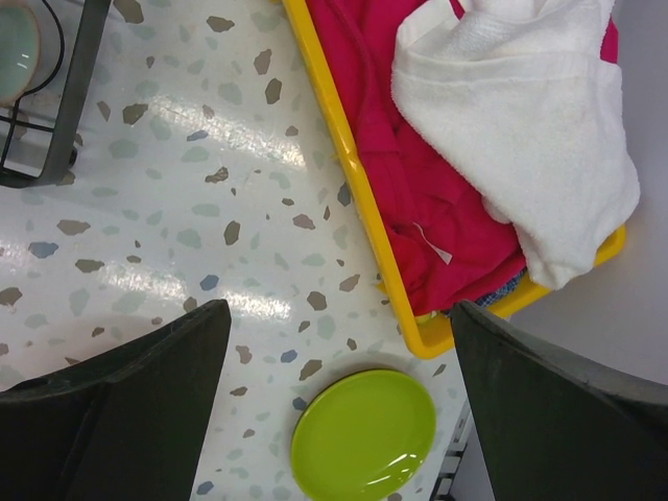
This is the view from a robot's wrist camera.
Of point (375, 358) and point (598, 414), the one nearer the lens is point (598, 414).
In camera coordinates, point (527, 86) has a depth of 11.0 inches.
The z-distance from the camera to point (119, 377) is 3.1 inches.
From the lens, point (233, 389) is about 14.5 inches away.
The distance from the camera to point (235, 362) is 14.3 inches.
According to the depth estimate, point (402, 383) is 15.7 inches from the camera.
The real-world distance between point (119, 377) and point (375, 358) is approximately 13.7 inches.
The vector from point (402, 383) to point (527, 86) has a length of 10.9 inches.
